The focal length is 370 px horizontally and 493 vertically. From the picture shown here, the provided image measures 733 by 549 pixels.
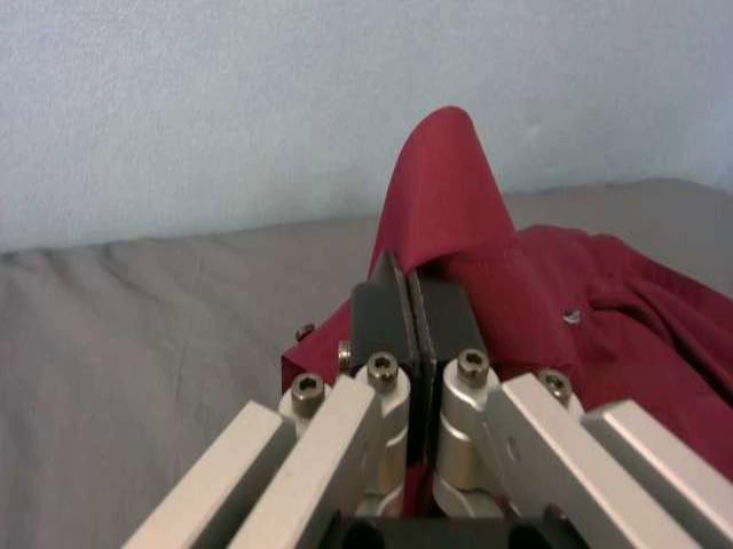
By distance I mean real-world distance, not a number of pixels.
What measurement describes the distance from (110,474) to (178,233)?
231 millimetres

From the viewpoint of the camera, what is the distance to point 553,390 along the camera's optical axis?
0.289 feet

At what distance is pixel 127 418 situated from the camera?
283 millimetres

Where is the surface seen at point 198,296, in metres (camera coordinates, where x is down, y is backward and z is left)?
(0.016, -0.366, 0.162)

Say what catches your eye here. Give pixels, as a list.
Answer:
- garment (550, 309)

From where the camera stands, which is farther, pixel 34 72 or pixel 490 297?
pixel 34 72

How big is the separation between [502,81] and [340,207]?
0.21 m

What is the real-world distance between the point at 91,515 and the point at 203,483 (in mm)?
247

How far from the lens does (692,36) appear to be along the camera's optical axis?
412mm

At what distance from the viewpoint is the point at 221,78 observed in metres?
0.35

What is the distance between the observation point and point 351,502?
73 mm

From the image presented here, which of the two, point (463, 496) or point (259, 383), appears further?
point (259, 383)

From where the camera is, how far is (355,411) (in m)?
0.08

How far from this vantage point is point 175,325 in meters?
0.34

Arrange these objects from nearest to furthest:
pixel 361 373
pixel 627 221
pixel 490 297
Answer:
pixel 361 373 < pixel 490 297 < pixel 627 221

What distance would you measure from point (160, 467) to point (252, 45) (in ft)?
0.89

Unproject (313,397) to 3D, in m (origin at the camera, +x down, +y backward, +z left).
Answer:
(0.022, -0.089, 0.012)

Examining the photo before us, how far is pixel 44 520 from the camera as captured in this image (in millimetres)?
239
